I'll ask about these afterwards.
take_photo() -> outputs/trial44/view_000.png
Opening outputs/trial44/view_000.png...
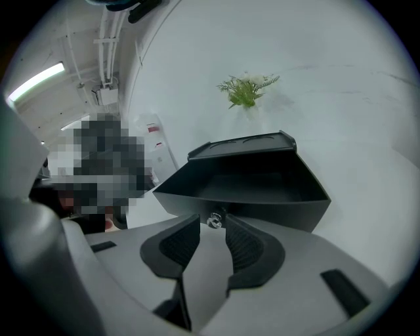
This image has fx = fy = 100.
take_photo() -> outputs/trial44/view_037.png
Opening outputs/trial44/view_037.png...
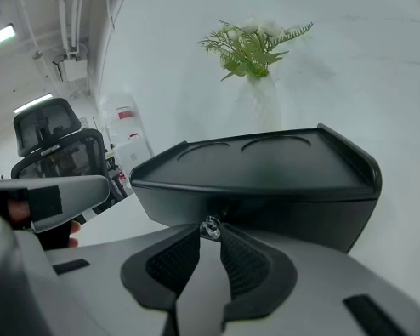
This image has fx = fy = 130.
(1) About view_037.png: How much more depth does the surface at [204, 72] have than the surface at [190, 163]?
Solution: Depth difference is 26.3 cm.
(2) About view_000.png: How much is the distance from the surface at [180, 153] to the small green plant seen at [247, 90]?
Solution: Roughly 89.5 cm in a straight line.
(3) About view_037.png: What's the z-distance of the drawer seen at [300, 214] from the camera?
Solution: Looks like 7.0 cm.
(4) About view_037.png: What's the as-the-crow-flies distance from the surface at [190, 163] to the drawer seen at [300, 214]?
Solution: They're about 11.5 cm apart.
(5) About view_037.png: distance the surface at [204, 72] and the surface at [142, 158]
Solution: Estimated: 91.5 cm.
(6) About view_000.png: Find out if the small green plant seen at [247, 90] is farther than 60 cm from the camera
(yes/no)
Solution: No.
